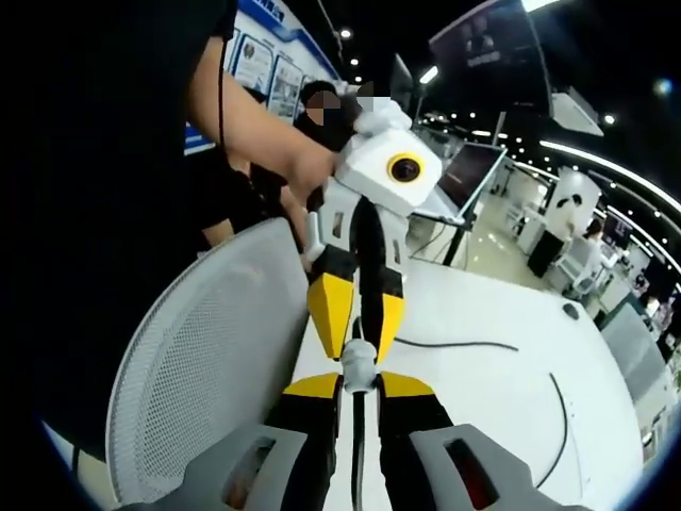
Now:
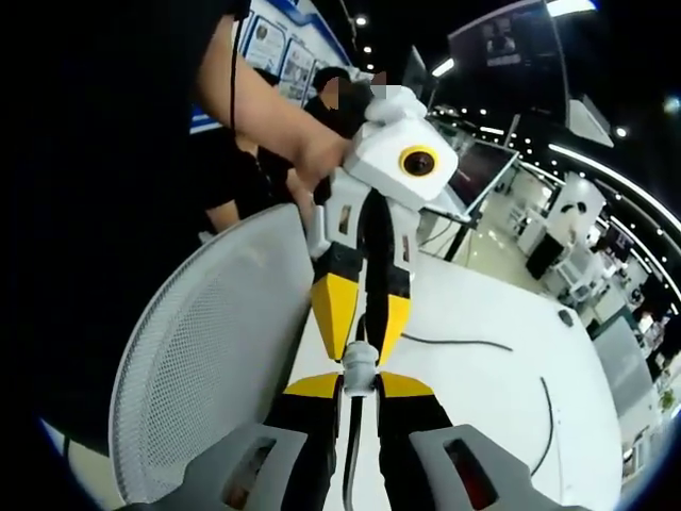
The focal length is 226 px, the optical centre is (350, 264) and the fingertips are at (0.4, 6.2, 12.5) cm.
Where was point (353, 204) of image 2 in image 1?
[345, 211]
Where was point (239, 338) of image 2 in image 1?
[238, 346]
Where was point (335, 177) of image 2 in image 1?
[327, 186]
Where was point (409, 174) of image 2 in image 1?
[396, 180]
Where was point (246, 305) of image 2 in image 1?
[243, 315]
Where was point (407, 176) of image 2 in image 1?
[394, 182]
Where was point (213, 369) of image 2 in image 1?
[212, 376]
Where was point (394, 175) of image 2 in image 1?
[382, 182]
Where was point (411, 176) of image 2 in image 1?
[398, 182]
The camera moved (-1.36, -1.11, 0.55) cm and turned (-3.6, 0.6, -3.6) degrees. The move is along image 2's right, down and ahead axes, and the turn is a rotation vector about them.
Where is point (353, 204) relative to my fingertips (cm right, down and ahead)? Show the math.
In image 1: (345, 211)
Lens distortion: small
Without the rotation = (345, 211) rotated by (3.6, -0.6, 3.6) degrees = (346, 195)
Disparity in y = 195 - 204 = -9 px, too small to triangulate
Estimated depth: about 15.3 cm
Right of the camera = (x - centre x) * depth / focal length = (353 - 350) * 15.3 / 226 = 0.2 cm
Down from the camera = (y - centre y) * depth / focal length = (204 - 264) * 15.3 / 226 = -4.1 cm
From the fingertips = (right, down, depth) - fingertips = (0.2, -4.1, 15.3) - (0.4, 6.2, 12.5) = (-0.2, -10.3, 2.8) cm
Between the fingers? no
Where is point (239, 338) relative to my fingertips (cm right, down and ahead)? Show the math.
In image 1: (238, 346)
Lens distortion: too large to triangulate
Estimated depth: about 24.5 cm
Right of the camera: about -13.8 cm
Down from the camera: about 9.1 cm
From the fingertips = (right, down, depth) - fingertips = (-13.8, 9.1, 24.5) - (0.4, 6.2, 12.5) = (-14.2, 2.9, 12.0) cm
Between the fingers? no
